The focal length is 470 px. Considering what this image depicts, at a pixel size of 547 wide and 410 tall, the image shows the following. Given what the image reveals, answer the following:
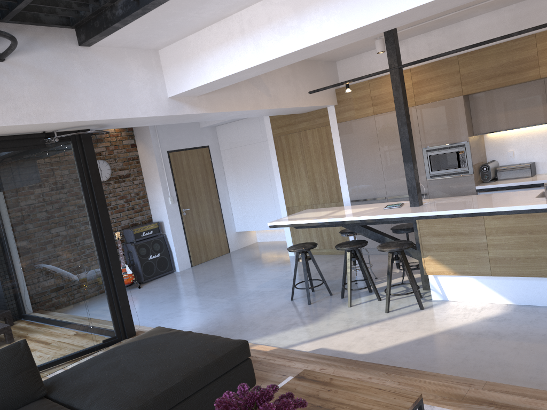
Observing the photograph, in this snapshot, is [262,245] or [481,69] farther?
[262,245]

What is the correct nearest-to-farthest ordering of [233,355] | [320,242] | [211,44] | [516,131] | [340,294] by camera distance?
[233,355], [211,44], [340,294], [516,131], [320,242]

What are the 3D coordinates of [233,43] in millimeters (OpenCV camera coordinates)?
(-332, -1391, 3902)

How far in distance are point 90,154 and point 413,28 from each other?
3.91 metres

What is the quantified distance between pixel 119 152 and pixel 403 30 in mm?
5043

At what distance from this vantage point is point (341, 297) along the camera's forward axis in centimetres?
527

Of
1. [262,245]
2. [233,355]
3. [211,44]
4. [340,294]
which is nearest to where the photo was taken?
[233,355]

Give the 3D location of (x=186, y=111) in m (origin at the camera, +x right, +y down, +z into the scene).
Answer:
(-0.87, -1.00, 4.71)

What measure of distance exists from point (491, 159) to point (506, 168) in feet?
1.14

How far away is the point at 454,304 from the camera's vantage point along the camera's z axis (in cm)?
450

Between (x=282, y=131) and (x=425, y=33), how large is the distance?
100 inches

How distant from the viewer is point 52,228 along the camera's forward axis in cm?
431

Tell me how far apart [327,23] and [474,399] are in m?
2.56

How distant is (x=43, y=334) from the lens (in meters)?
4.26

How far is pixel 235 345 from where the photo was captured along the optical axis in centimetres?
302

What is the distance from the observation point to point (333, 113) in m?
6.91

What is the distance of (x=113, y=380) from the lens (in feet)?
9.08

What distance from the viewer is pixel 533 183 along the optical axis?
5.44m

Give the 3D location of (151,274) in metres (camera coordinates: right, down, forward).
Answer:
(-2.08, 1.05, 8.05)

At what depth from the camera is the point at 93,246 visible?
14.7 ft

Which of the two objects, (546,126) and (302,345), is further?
(546,126)

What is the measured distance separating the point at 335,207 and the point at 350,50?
2101mm

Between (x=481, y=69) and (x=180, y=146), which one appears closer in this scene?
(x=481, y=69)
